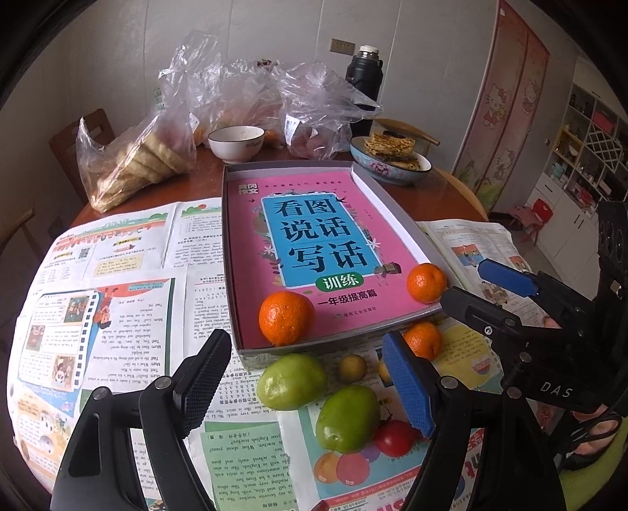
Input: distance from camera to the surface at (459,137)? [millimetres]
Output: 1256 mm
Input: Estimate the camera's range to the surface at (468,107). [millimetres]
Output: 1074 mm
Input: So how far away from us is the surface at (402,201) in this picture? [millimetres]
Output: 406 mm
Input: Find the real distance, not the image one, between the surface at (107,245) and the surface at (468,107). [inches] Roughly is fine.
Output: 74 in
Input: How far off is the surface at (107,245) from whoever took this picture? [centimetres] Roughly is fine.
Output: 25 cm
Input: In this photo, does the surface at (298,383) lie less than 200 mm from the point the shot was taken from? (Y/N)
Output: Y
